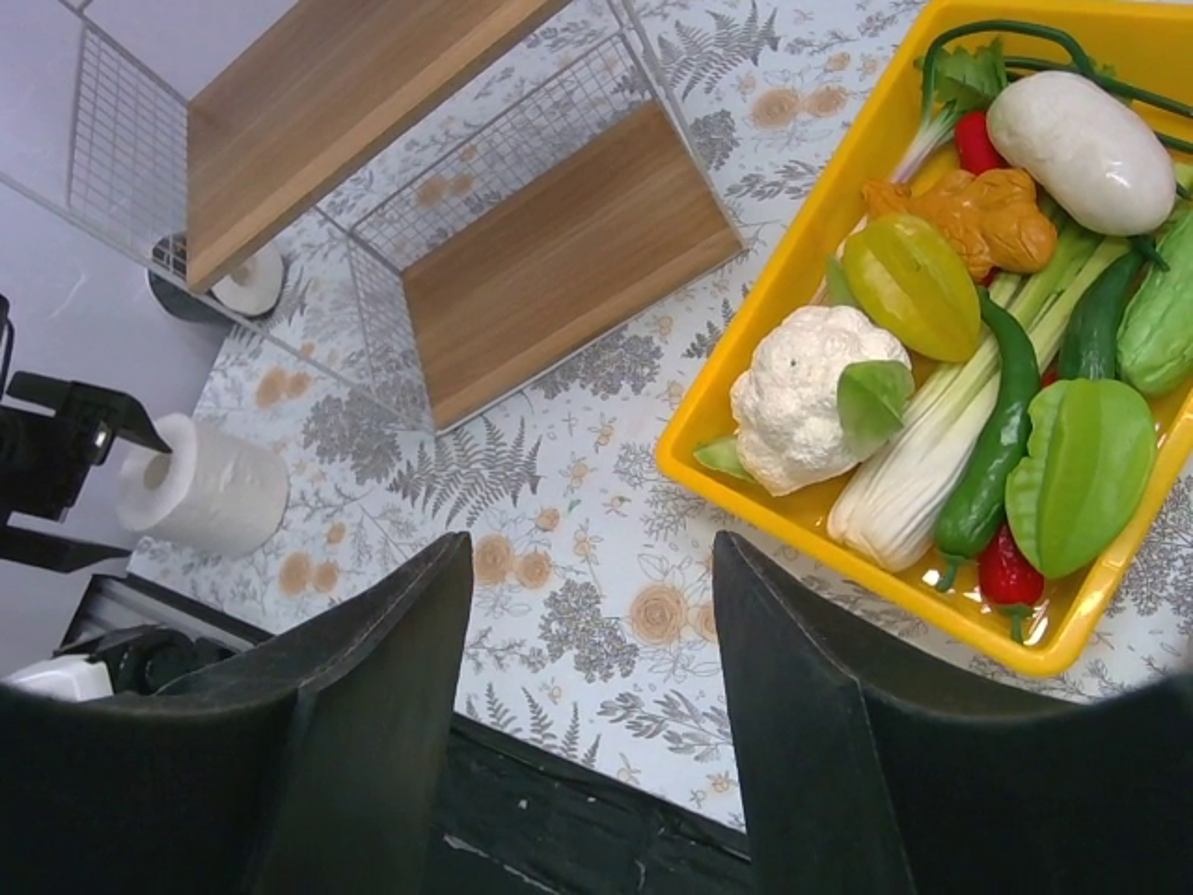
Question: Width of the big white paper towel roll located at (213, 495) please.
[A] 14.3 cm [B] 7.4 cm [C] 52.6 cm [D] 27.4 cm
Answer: A

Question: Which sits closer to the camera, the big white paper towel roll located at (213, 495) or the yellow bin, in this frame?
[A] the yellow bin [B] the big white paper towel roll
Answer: A

